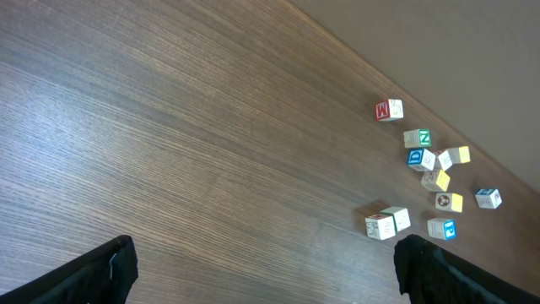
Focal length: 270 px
Q: How far would the fingers have to move in a straight line to touch the top cube at <389, 108>?
1) 9 cm 2) 41 cm 3) 24 cm 4) 14 cm
A: 2)
